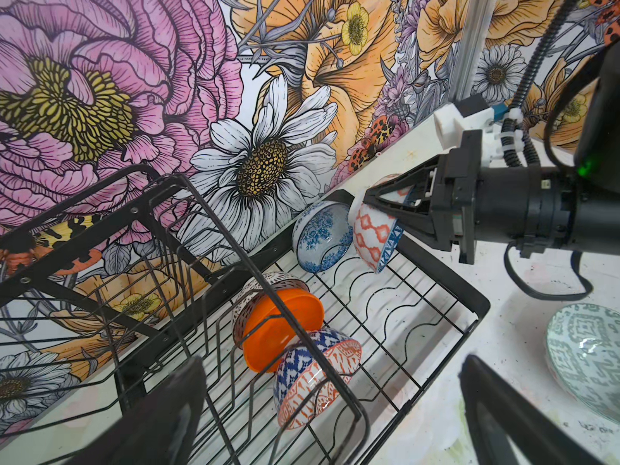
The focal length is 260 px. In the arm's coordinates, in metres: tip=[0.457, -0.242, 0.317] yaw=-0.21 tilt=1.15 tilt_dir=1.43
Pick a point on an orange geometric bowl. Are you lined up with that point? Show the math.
Orange geometric bowl: at (374, 236)
Going straight down, the gripper lands at: (347, 397)
Offset right in the image ≈ 0.026 m
Offset up in the image ≈ 0.135 m
Image right, in the arm's axes = (cos(yaw), sin(yaw)) = (cos(-0.21), sin(-0.21)) = (0.978, -0.208)
Image up, in the arm's axes = (-sin(yaw), cos(yaw)) = (0.208, 0.978)
Move = offset right · image right + offset up · image up = 0.026 · (0.978, -0.208) + 0.135 · (0.208, 0.978) = (0.054, 0.127) m
Goal = tip + move = (0.457, -0.242) + (0.054, 0.127) = (0.511, -0.115) m
Length of the move = √(0.054² + 0.127²) = 0.138 m
Lined up (within 0.02 m)? 0.138 ≥ 0.02, so no
